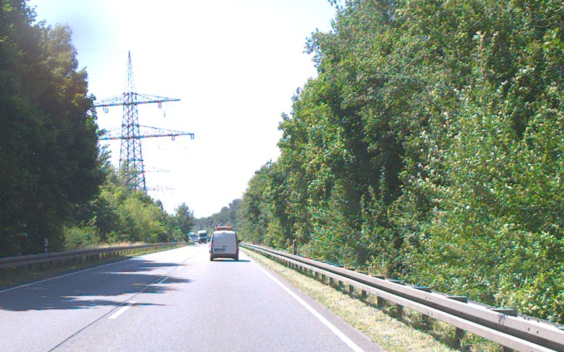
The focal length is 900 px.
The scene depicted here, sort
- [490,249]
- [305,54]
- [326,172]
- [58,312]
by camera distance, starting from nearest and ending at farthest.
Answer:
[490,249] → [58,312] → [305,54] → [326,172]

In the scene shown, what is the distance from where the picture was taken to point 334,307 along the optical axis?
18501 mm

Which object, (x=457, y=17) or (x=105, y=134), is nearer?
(x=457, y=17)

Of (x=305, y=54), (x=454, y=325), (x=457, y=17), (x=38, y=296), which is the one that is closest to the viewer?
(x=454, y=325)

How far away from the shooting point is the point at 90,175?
152ft

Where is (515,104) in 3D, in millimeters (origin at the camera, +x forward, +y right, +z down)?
(19532, 4937, -1452)

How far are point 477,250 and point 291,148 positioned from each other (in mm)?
40765

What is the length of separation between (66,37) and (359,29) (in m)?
20.7

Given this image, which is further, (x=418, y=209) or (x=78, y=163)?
(x=78, y=163)

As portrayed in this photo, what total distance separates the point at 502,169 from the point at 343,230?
23782 mm

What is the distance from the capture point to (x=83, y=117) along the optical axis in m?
48.4

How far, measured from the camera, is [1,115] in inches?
1120

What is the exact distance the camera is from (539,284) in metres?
12.3

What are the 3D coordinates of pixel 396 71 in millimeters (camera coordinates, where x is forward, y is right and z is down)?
(26724, 3321, -2913)

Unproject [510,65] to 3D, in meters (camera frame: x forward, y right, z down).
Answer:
(20.63, 5.11, -2.35)

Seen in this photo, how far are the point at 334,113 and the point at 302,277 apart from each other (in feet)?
24.0

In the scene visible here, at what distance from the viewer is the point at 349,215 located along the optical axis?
4389 cm

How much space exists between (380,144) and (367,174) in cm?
692

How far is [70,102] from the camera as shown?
45.4 meters

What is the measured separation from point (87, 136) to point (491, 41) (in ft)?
95.6

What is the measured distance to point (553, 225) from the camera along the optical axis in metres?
14.6

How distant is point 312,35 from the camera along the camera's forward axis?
33.4 m

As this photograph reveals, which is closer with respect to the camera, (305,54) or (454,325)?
(454,325)
